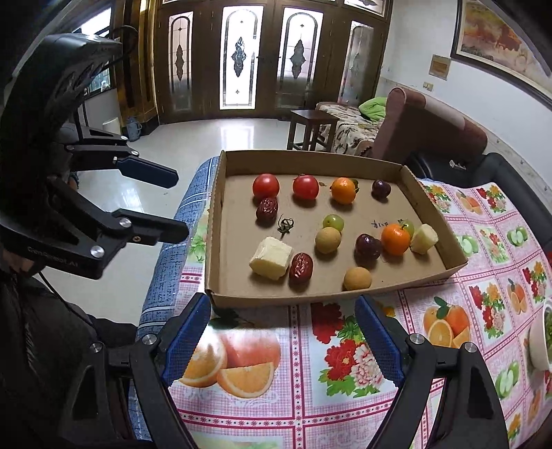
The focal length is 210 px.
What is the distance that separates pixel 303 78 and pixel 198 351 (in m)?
3.167

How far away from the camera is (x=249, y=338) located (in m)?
0.159

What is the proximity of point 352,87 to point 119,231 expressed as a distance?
341.9 cm

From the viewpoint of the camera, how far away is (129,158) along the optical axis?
13.1 cm

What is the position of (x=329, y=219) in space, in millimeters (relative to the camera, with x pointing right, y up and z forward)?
(51, 20, 223)

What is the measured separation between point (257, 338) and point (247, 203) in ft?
0.507

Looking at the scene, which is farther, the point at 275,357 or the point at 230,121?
the point at 230,121

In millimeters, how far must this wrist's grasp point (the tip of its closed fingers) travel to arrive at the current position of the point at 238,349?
67

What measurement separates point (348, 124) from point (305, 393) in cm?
203.3

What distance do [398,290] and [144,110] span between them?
10.368ft

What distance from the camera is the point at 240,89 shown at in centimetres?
237.3

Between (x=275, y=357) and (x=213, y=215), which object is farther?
(x=213, y=215)

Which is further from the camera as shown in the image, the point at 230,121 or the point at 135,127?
the point at 230,121

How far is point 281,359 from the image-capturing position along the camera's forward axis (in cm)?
15.1

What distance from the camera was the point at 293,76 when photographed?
7.494 ft

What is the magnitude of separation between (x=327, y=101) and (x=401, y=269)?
3189mm

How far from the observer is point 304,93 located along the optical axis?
2.501m

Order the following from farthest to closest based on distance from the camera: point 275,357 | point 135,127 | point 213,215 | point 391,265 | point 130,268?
point 135,127 → point 130,268 → point 391,265 → point 213,215 → point 275,357

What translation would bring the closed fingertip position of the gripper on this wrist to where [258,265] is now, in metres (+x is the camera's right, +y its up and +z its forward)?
(-0.021, 0.013, 0.050)

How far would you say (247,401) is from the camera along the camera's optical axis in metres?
0.123

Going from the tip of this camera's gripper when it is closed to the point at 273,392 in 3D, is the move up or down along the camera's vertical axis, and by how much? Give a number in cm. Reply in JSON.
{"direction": "down", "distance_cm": 8.2}

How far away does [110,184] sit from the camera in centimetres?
149.6

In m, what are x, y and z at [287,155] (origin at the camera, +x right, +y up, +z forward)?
(0.008, 0.116, 0.283)

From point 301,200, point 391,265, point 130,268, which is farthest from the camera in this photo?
point 130,268

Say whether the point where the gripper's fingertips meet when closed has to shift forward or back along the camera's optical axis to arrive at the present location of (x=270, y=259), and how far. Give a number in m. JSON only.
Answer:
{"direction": "forward", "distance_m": 0.045}

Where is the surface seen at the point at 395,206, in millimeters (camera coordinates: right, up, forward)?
(174, 48, 289)

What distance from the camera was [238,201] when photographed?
0.830 feet
